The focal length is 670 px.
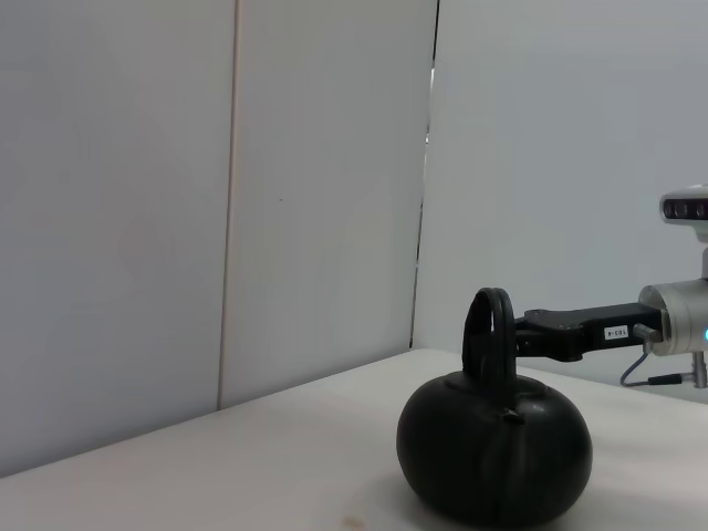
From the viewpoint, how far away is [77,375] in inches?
21.03

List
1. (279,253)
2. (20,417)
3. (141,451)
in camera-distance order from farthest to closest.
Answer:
(279,253)
(141,451)
(20,417)

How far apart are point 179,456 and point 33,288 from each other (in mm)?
175

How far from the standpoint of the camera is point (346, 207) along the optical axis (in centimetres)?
81.4

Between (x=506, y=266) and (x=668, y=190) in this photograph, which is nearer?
(x=668, y=190)

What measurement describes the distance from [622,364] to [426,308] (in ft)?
0.895

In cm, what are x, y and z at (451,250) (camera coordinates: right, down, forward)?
(15.0, -2.5, 96.2)

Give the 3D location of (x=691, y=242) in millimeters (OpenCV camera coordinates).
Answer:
(408, -30, 804)

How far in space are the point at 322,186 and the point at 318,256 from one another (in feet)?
0.263

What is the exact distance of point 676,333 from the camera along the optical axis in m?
0.481

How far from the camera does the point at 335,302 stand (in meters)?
0.819

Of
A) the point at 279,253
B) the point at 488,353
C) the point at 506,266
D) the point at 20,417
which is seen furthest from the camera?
the point at 506,266

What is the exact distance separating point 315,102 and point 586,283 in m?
0.418

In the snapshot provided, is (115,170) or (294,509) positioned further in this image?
(115,170)

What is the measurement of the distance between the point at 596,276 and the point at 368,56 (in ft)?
1.301

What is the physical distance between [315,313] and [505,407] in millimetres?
388

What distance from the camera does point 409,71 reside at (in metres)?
0.902

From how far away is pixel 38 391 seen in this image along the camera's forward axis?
50.8 centimetres

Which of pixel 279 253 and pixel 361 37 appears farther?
pixel 361 37

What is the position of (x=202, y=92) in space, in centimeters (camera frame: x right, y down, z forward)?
(-12.8, -15.7, 60.2)

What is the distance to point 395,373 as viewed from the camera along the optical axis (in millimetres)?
849

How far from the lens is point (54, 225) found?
0.501 m

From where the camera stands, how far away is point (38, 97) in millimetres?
478
